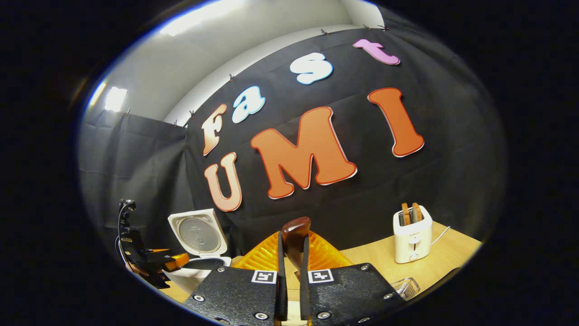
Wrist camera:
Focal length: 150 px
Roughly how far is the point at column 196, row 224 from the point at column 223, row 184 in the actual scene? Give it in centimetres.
Going straight from the point at column 196, row 224 to the point at column 223, row 184 covers 29.5 cm.

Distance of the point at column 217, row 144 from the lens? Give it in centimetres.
In this image, the depth of the point at column 217, row 144 is roughly 75.4 cm.

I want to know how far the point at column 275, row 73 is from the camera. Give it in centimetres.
In this image, the depth of the point at column 275, row 73 is roughly 64.9 cm.

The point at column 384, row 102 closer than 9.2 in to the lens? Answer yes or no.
No

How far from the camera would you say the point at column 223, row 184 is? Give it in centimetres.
In camera coordinates, the point at column 223, row 184 has a depth of 69.8 cm.

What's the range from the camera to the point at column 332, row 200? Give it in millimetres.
The point at column 332, row 200 is at a depth of 513 mm.

